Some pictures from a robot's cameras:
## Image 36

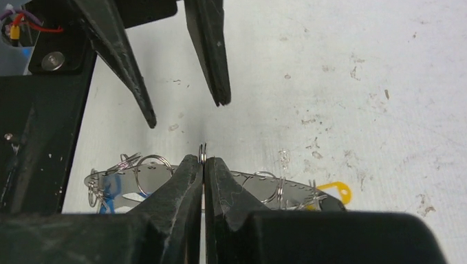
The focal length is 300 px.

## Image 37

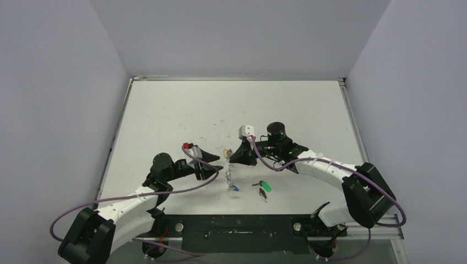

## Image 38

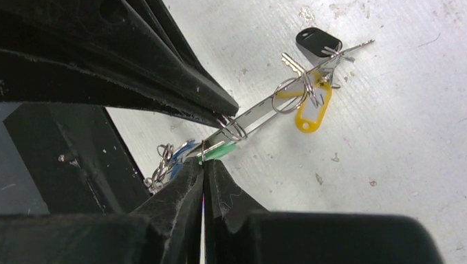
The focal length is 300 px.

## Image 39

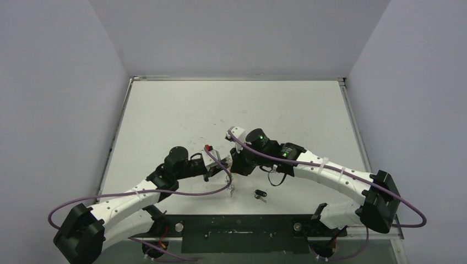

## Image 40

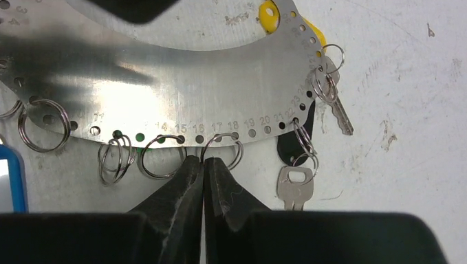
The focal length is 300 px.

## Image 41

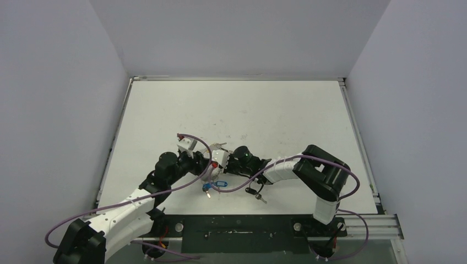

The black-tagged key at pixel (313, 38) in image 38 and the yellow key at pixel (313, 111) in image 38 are 6.6 cm apart.
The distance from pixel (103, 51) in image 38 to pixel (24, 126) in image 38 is 33.1 cm.
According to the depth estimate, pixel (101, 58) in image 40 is 13.3 cm from the camera.
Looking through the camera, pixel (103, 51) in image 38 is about 9.6 cm away.
